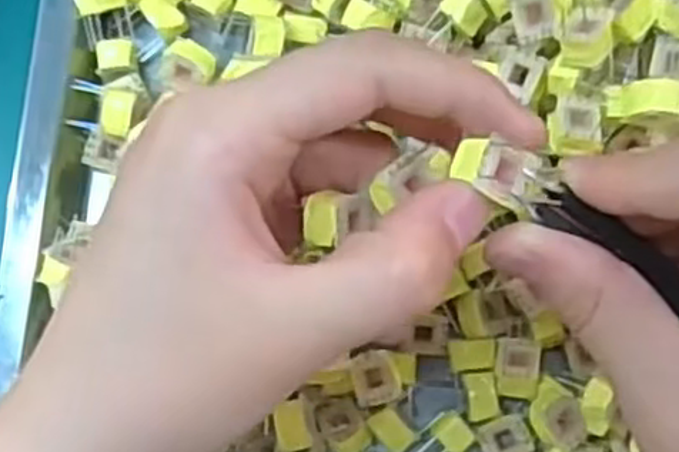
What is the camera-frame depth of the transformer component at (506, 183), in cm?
21.7
